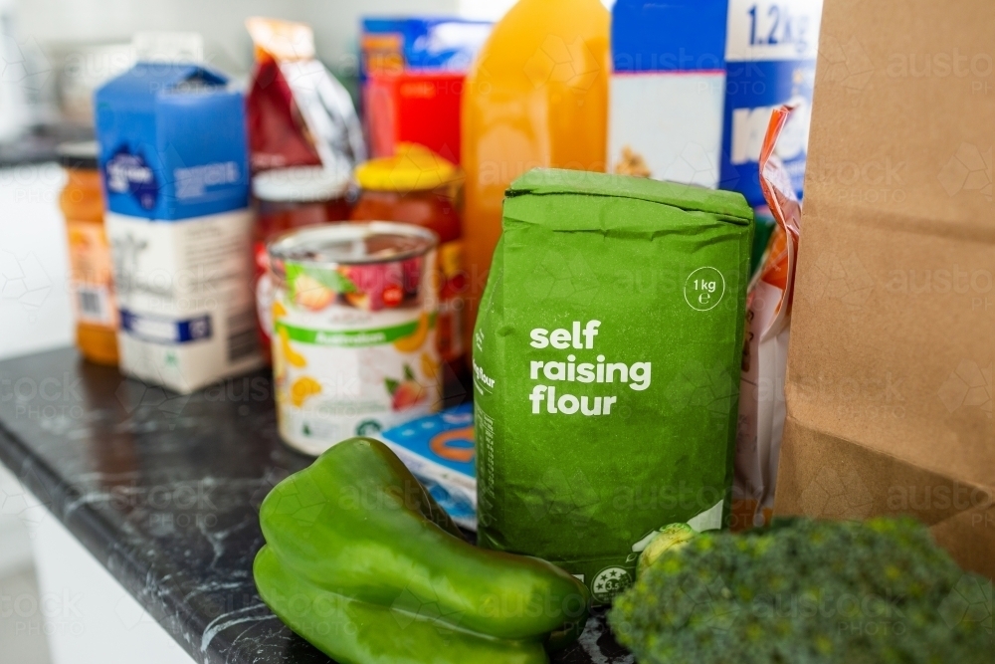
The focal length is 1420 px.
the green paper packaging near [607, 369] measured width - 10.7 cm
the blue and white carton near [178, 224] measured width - 8.1 cm
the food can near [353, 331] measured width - 8.1 cm
